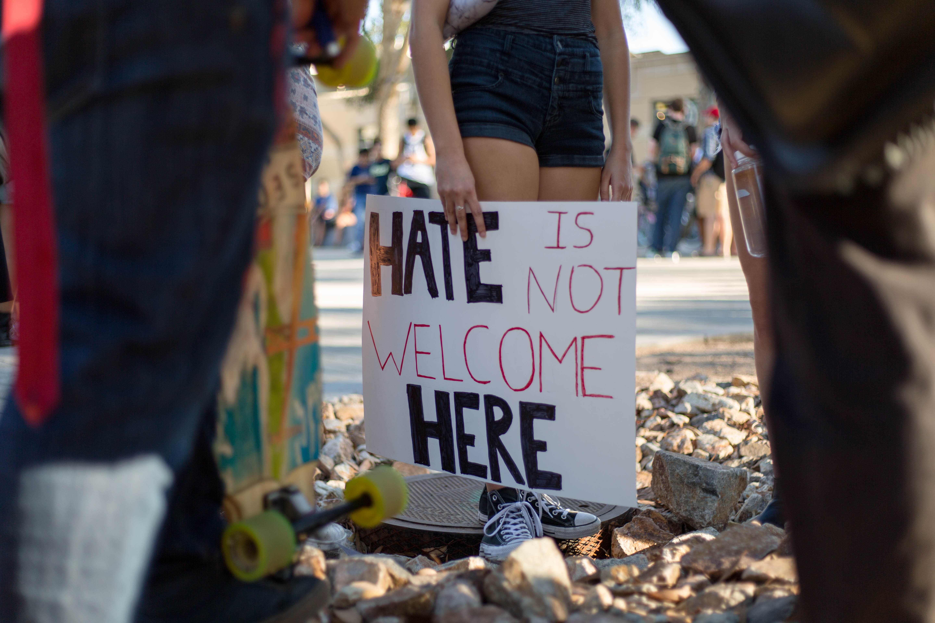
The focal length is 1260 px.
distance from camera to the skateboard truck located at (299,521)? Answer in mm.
Approximately 1668 mm
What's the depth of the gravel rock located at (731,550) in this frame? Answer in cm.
Approximately 204.9 cm
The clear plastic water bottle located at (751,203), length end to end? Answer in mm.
Approximately 185 mm
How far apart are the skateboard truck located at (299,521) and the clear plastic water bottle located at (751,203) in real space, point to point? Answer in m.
Approximately 1.084 m
